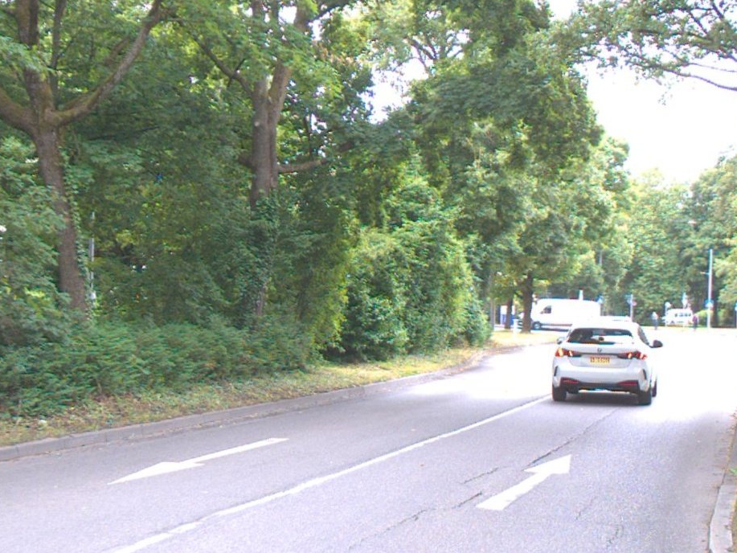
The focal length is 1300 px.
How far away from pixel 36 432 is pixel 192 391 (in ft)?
17.9

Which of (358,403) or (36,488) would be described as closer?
(36,488)

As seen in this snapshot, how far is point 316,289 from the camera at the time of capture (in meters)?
27.0

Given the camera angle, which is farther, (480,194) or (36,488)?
(480,194)

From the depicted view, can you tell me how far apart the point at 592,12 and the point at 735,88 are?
286 cm

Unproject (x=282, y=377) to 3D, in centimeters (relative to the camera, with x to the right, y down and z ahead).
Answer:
(-158, 175, 2360)

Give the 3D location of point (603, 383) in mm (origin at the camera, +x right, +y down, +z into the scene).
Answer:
(4199, 1833, 23755)

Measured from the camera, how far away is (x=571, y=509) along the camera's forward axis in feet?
35.1

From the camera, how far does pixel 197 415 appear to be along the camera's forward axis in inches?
708

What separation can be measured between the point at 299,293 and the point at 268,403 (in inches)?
280

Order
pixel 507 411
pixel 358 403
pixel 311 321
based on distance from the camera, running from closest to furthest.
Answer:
pixel 507 411 < pixel 358 403 < pixel 311 321

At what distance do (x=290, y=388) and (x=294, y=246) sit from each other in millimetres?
4800

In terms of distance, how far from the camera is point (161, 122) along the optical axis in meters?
20.0

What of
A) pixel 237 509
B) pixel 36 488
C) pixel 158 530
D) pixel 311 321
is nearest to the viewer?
pixel 158 530

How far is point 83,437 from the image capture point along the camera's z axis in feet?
48.6

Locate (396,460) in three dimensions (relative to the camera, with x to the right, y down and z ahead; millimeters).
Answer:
(289, 1843, 13714)

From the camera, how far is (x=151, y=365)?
18630 millimetres

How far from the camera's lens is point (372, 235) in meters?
33.5

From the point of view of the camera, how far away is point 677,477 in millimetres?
12948

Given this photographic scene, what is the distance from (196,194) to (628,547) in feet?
53.6

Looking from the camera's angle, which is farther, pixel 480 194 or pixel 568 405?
pixel 480 194

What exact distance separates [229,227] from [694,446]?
440 inches

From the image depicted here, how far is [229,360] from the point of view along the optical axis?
21.5 m
